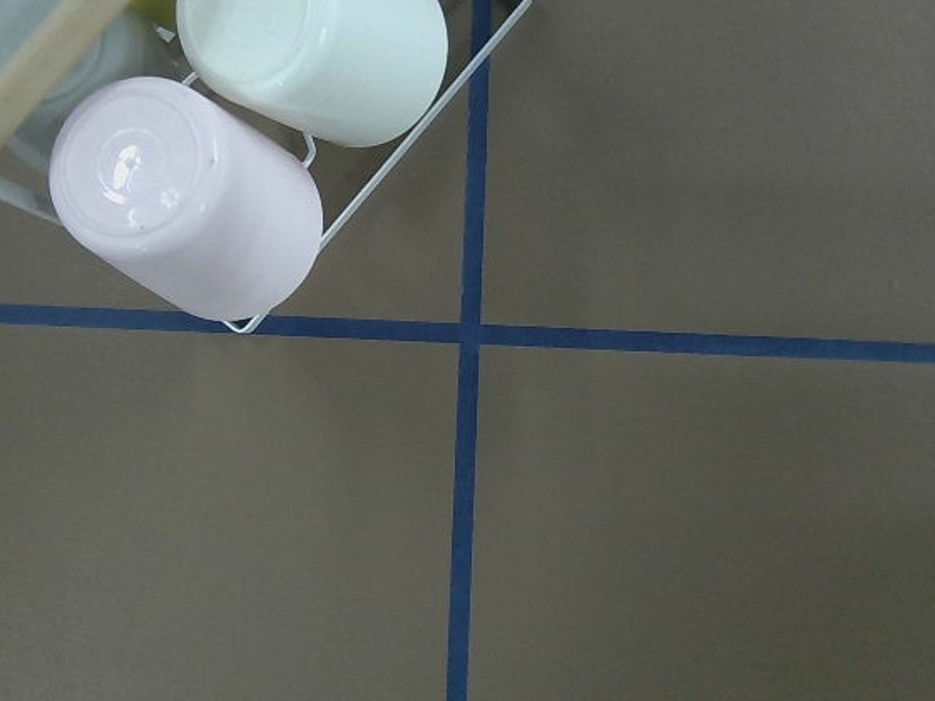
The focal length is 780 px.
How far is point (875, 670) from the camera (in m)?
0.37
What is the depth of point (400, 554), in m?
0.38
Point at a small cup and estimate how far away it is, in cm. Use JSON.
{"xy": [168, 186], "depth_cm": 23.0}
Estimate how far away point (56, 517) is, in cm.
38.4
